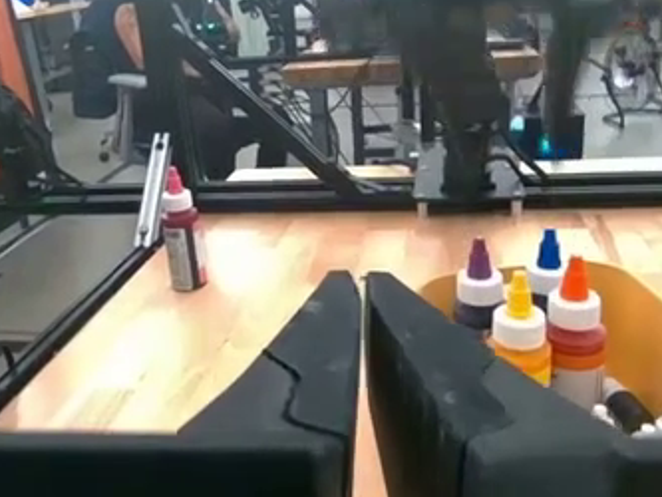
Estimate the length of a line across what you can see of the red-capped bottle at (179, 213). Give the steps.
True size ≈ 12.0 cm
Endpoints: (172, 167), (191, 289)
Apparent size = sqrt((191 - 172)^2 + (289 - 167)^2) = 123 px
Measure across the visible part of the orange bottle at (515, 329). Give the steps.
True size ≈ 2.8 cm
Endpoints: (492, 334), (545, 324)
Apparent size = sqrt((545 - 492)^2 + (334 - 324)^2) = 54 px
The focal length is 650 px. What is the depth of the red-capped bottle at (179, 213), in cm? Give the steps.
Depth = focal length * true size / apparent size = 650 * 12.0 / 123 = 63.4 cm
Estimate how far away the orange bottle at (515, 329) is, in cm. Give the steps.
Depth = focal length * true size / apparent size = 650 * 2.8 / 54 = 33.7 cm
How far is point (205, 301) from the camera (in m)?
0.608
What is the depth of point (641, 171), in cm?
78.4
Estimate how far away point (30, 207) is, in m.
0.895
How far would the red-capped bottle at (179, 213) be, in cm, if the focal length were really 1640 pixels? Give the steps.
Depth = focal length * true size / apparent size = 1640 * 12.0 / 123 = 160.0 cm
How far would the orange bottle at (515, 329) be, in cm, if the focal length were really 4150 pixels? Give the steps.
Depth = focal length * true size / apparent size = 4150 * 2.8 / 54 = 215.2 cm
